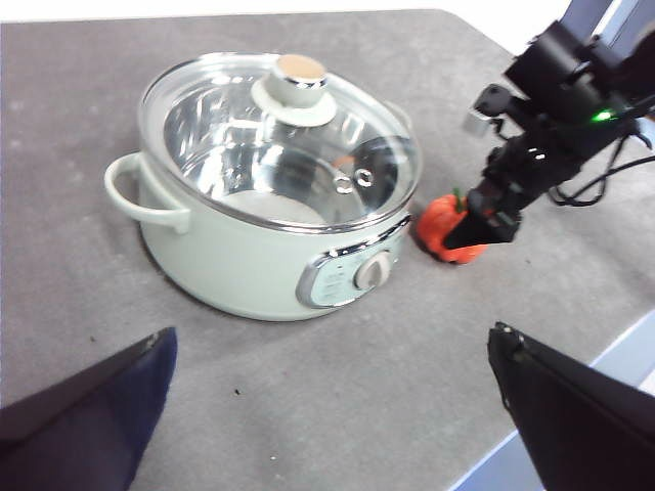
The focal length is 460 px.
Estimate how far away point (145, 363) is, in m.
0.11
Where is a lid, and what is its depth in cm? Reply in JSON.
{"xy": [226, 113], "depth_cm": 44.9}
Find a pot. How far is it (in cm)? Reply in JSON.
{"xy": [276, 174], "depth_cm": 51.1}
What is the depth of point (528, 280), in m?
0.56
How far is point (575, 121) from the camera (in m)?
0.38
